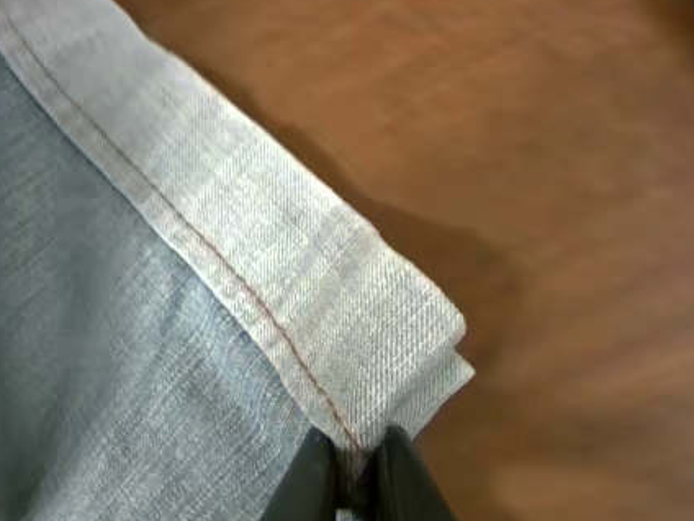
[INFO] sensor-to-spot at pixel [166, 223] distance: 12.5 cm
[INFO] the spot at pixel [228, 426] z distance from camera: 11.0 cm
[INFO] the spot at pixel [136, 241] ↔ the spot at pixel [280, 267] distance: 3.9 cm
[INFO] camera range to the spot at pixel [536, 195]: 10.5 cm
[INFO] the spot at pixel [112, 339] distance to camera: 12.4 cm
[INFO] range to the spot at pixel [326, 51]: 12.7 cm
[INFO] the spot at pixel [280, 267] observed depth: 11.4 cm
